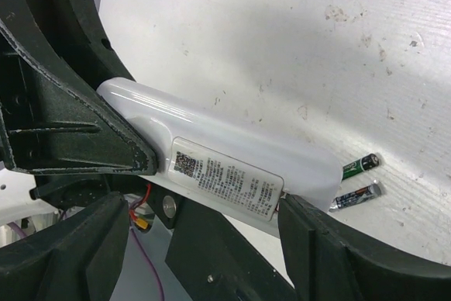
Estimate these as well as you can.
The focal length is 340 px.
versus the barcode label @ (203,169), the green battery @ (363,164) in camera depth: farther
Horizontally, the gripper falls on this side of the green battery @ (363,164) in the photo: left
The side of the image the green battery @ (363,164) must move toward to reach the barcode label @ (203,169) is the left.
